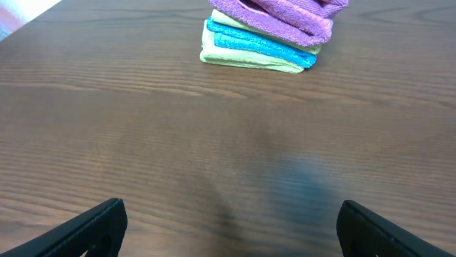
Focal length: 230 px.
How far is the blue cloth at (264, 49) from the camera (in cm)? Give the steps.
Physical span ~ 15.3 cm
Endpoints: (208, 29), (310, 66)
Span in pixels = sqrt((310 - 208)**2 + (66 - 29)**2) = 109 px
Distance = focal length * physical span / span in pixels = 230 * 15.3 / 109 = 32.3 cm
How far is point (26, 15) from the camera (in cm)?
66.1
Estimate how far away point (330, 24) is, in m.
0.273
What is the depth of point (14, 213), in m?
0.228
